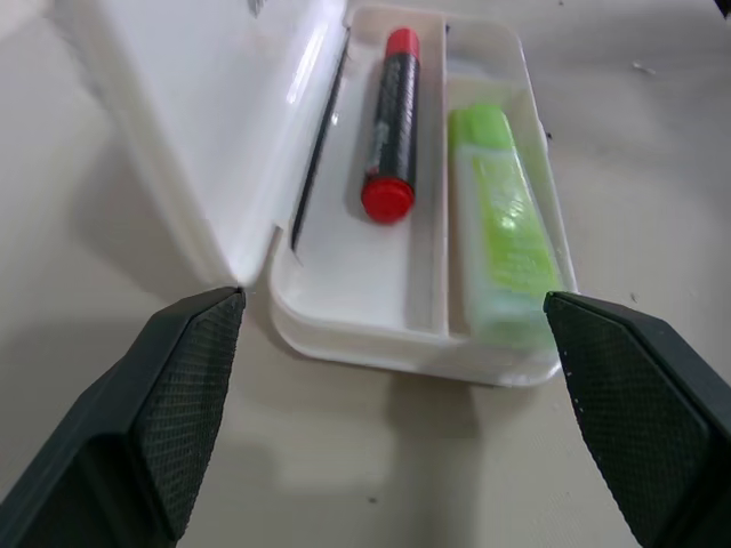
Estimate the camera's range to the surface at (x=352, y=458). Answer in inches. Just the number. 4.7
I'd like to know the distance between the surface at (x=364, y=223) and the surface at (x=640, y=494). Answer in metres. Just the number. 0.116
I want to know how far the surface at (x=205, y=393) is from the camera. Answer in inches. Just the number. 3.1
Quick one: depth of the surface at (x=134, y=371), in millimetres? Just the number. 63
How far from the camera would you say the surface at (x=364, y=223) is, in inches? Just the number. 6.4
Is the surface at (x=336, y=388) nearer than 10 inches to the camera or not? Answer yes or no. yes
